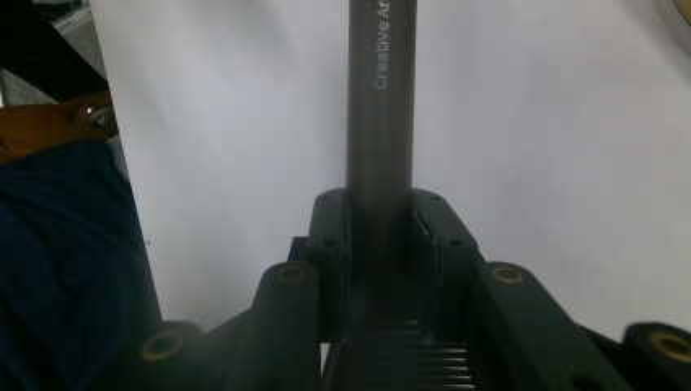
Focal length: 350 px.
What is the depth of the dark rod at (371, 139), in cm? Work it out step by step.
Physical size ≈ 1.4 cm
Opposite edges: (349, 139), (411, 140)
Size in pixels = √((411 - 349)² + (140 - 139)²) = 62 px
Depth = focal length × physical size / size in pixels = 350 × 1.4 / 62 = 7.9 cm
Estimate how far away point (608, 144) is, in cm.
15.5
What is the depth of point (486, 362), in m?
0.064
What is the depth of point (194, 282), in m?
0.178
